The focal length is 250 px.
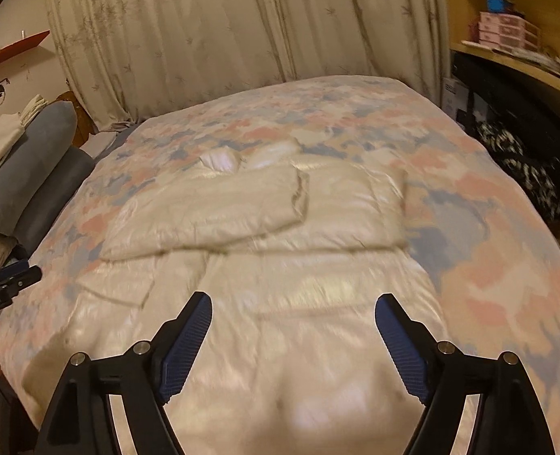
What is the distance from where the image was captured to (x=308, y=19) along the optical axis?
3.677ft

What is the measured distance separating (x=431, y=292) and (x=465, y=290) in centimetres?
7.5

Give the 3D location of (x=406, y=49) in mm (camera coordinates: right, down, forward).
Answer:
(750, -1072, 1055)

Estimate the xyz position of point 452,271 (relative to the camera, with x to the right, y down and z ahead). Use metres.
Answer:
(0.290, 0.075, 0.340)

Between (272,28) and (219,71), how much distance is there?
45.2 cm

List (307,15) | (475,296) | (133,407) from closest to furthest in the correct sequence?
(133,407)
(475,296)
(307,15)

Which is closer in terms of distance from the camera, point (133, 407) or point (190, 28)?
point (133, 407)

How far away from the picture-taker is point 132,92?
1390 mm

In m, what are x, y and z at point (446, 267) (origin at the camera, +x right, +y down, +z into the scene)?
(0.283, 0.068, 0.350)

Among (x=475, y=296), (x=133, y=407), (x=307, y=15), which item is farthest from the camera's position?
(x=307, y=15)

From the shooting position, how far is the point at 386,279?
1.101 ft

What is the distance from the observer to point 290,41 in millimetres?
1240

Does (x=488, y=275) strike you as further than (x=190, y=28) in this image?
No

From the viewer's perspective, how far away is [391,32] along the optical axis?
99.9cm

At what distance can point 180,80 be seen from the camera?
1.390 m

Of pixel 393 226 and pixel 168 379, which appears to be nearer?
pixel 168 379

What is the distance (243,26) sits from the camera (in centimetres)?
116.4

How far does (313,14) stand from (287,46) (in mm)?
285

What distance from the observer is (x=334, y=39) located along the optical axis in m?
1.206

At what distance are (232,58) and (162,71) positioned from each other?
1.654ft

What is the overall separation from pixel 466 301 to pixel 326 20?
1614 millimetres

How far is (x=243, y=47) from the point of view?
4.145 ft

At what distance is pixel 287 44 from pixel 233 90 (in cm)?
47.4
